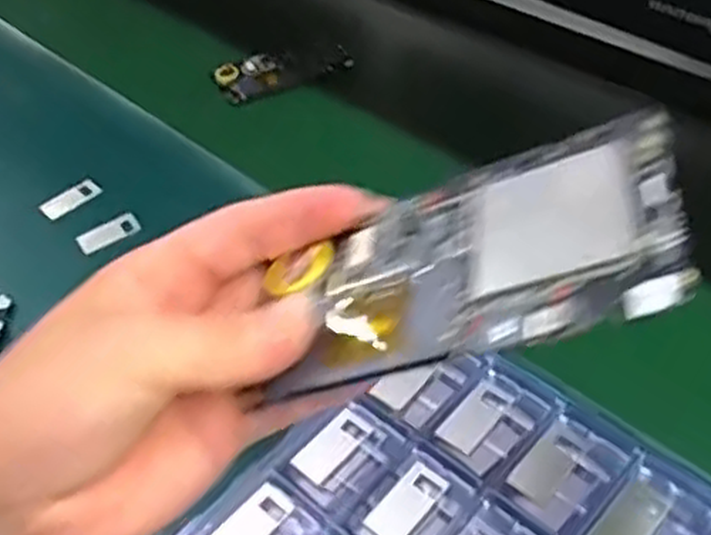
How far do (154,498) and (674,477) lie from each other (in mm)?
283

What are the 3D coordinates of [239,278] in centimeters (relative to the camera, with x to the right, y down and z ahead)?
(-3.7, 0.3, 26.6)

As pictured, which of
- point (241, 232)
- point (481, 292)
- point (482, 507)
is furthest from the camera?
point (482, 507)

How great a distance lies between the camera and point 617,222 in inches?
7.86

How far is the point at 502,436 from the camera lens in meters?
0.449

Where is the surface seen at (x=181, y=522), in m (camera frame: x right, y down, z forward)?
(-0.087, 0.127, 0.424)

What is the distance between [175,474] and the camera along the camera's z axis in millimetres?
238

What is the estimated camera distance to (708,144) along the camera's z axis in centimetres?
70.1

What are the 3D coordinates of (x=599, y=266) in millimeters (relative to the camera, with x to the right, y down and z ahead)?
(57, 0, 194)

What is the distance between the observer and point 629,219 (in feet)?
0.652

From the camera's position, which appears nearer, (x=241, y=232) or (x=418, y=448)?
(x=241, y=232)

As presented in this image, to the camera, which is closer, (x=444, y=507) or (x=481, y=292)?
(x=481, y=292)

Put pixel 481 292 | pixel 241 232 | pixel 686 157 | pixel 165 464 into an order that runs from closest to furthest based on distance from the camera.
pixel 481 292, pixel 165 464, pixel 241 232, pixel 686 157

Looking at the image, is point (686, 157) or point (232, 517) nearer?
point (232, 517)

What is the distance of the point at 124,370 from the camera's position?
0.725 ft

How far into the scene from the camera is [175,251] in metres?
0.259

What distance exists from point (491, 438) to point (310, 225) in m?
0.231

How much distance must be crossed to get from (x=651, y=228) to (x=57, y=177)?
565mm

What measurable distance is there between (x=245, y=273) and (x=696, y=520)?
268mm

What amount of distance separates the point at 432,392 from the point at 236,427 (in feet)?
0.802

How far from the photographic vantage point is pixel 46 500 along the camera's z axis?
22.2 centimetres

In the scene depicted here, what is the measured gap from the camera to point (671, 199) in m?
0.197
